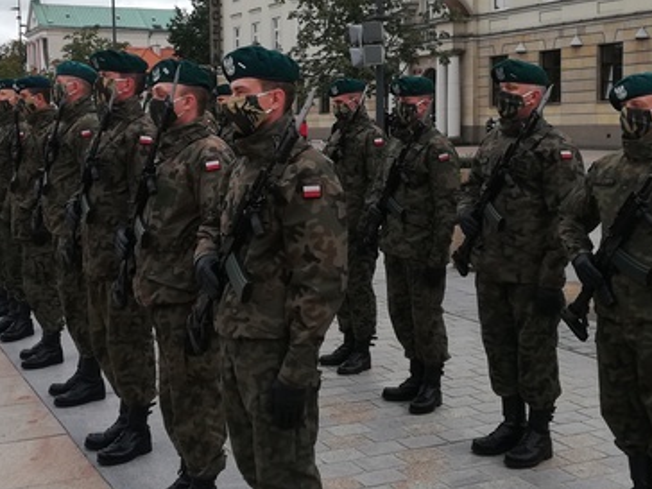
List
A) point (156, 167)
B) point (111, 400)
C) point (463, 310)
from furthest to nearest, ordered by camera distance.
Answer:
point (463, 310)
point (111, 400)
point (156, 167)

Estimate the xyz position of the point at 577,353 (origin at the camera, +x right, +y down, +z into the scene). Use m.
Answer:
(1.92, 0.83, 7.39)

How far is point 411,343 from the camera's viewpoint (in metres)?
6.19

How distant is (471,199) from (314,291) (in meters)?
2.29

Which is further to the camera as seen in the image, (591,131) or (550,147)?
(591,131)

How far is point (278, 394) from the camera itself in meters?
3.31

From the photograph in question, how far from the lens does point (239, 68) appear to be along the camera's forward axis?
3555 mm

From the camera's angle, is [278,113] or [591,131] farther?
[591,131]

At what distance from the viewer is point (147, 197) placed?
14.5 ft

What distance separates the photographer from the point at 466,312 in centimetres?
890

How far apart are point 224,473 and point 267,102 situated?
225 cm

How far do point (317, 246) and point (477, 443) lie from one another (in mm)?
2349

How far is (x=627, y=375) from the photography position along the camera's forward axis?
4.37m

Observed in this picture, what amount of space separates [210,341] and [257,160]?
0.83 meters

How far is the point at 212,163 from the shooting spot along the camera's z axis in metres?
4.05

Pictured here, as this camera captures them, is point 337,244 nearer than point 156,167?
Yes

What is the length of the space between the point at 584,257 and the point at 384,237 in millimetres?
1965

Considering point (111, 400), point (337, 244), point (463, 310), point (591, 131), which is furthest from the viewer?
point (591, 131)

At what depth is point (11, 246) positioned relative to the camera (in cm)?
789

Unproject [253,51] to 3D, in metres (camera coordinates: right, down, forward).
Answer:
(-0.28, -0.75, 3.54)

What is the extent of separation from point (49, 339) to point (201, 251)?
376 cm

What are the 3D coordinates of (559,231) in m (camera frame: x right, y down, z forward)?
(1.13, -0.07, 4.62)

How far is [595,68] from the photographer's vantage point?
32922 millimetres
